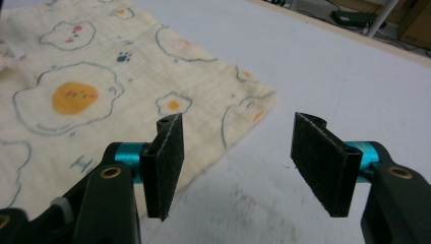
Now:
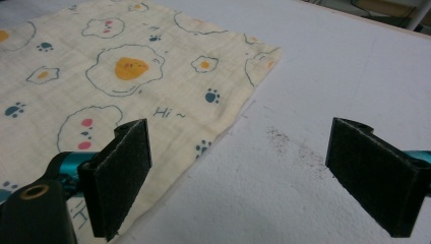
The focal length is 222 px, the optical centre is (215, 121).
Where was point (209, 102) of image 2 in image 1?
hidden
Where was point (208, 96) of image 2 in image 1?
hidden
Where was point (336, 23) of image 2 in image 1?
[311, 36]
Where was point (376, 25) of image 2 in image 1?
[350, 39]
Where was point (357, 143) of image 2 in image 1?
on the gripper
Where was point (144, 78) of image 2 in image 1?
[88, 115]
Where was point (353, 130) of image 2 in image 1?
on the gripper
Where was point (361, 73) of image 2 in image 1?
[336, 99]
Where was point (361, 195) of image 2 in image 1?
on the gripper
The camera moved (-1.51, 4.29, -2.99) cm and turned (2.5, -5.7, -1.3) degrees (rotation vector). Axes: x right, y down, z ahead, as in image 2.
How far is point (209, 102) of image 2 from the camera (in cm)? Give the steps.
Match in image 1: hidden, so can't triangulate
Depth by eye ≈ 19.9 cm
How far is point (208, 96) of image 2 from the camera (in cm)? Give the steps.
Match in image 1: hidden, so can't triangulate
Depth by eye ≈ 20.3 cm
